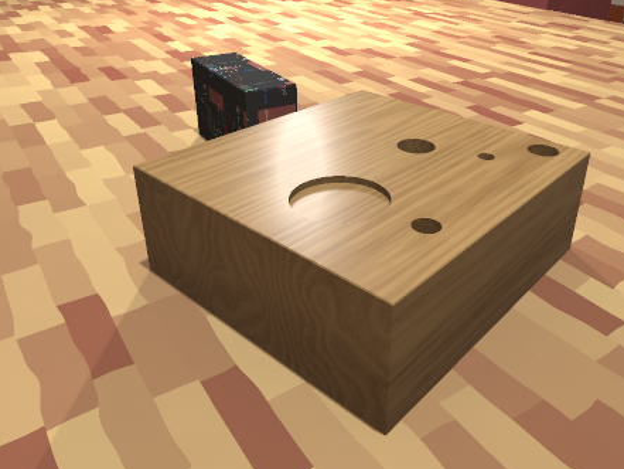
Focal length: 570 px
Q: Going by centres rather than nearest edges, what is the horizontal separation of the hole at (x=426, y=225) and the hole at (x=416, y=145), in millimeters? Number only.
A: 80
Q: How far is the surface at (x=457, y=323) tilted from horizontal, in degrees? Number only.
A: 90
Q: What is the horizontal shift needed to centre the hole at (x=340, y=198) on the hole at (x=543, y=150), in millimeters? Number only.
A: 115
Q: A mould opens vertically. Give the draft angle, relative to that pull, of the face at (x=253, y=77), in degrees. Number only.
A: 90
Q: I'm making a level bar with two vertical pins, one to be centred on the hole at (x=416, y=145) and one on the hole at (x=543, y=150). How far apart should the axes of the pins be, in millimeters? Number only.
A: 64
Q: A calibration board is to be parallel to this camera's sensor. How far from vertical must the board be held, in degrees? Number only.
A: 31
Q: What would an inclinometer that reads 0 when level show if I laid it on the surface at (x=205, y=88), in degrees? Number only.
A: 90
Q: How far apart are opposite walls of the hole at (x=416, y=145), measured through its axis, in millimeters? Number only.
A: 20
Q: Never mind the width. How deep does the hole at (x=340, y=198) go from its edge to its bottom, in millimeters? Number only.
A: 3
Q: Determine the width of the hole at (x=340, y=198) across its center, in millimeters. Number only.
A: 43
